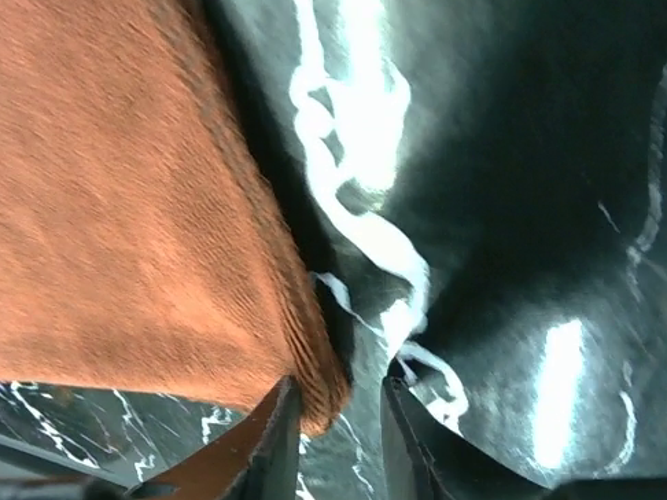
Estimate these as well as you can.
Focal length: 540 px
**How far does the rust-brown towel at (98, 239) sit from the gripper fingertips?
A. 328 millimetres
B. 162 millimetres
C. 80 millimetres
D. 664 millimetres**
C

